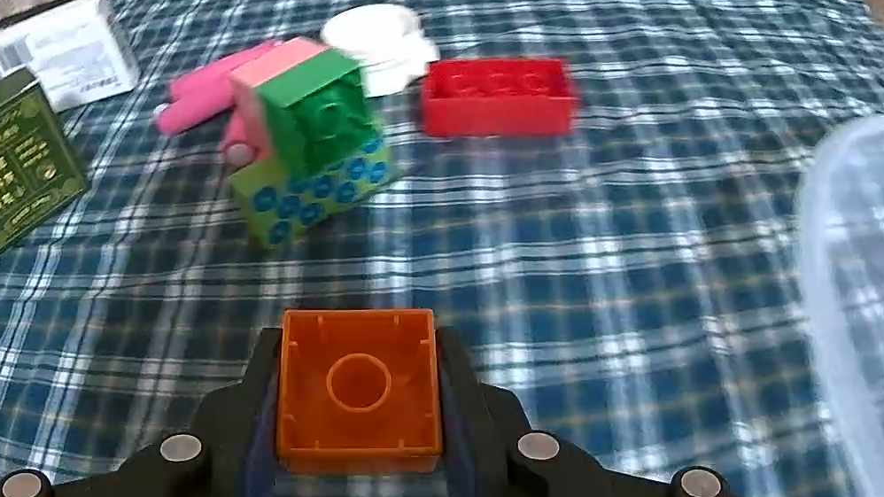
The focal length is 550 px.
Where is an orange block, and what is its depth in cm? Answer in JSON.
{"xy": [359, 376], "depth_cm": 10.6}
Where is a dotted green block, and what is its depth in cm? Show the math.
Pixel: (280, 204)
Edge pixels: (244, 215), (386, 144)
Size in pixels = sqrt((386 - 244)**2 + (215 - 144)**2) = 159 px
Physical size ~ 6.0 cm
Distance from the camera = focal length * physical size / size in pixels = 550 * 6.0 / 159 = 20.8 cm
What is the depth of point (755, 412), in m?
0.127
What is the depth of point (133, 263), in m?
0.208
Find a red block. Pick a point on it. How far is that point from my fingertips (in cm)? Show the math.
Where the fingertips would meet: at (370, 353), depth ~ 12.9 cm
Red block: at (467, 96), depth ~ 22.3 cm
Forward = object depth - fingertip depth = 22.3 - 12.9 = 9.4 cm
Right of the fingertips ~ 4.1 cm
Down from the fingertips ~ -8.1 cm
Distance = sqrt(forward**2 + right**2 + down**2) = sqrt(9.4**2 + 4.1**2 + (-8.1)**2) = 13.1 cm
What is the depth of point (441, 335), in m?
0.111
